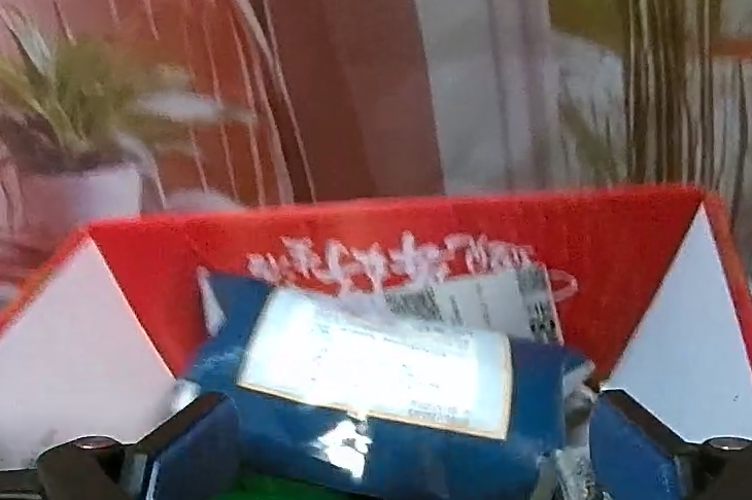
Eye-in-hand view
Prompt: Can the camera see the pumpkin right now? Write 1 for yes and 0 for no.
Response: 0

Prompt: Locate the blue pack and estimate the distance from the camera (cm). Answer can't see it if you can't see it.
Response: <388, 380>, 26.5 cm

